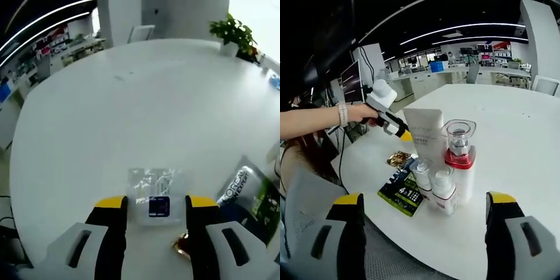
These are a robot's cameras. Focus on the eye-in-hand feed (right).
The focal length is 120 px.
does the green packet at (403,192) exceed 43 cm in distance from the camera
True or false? false
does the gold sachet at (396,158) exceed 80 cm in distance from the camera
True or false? false
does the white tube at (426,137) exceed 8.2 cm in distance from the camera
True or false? true
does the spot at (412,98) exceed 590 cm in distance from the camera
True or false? false
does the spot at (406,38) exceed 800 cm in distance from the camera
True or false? false
